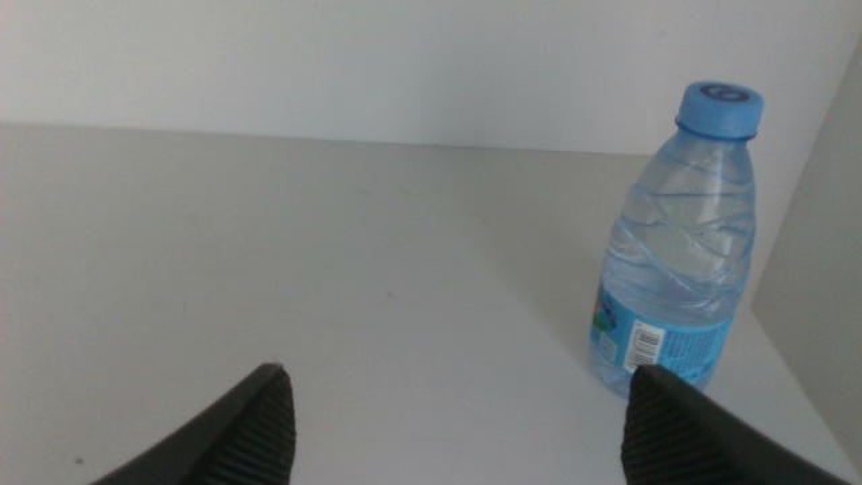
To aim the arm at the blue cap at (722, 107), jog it 0.111m to the right and 0.036m up.
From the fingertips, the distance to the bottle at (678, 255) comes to 0.198m.
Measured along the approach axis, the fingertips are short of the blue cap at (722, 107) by 0.152m.
